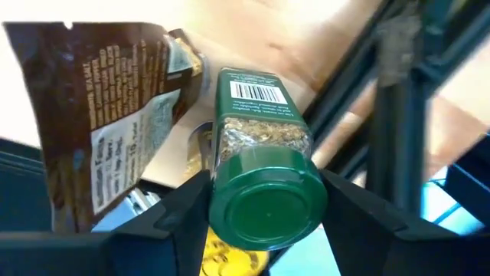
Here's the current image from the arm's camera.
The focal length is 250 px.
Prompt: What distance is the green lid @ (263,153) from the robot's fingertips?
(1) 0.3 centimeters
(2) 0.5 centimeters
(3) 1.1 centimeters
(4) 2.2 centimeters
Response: 4

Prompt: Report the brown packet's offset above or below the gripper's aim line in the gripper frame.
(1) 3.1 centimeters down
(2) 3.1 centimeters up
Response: 2

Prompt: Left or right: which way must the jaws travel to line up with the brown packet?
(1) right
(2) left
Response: 2

